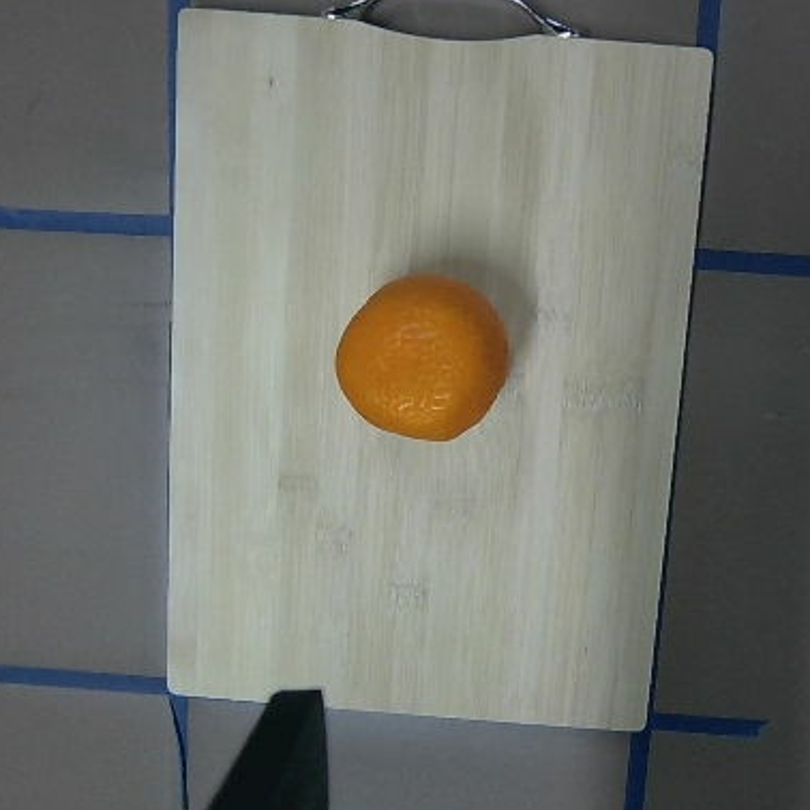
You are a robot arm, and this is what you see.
Answer up or down. In the frame, which way is the wooden cutting board seen at <474, 575> from the orange seen at <421, 361>? Down
Which way — left or right — should the gripper slide to avoid the orange seen at <421, 361>? Right
In what sideways direction, relative to this photo, does the wooden cutting board seen at <474, 575> have to be moved to line up with the gripper? Right
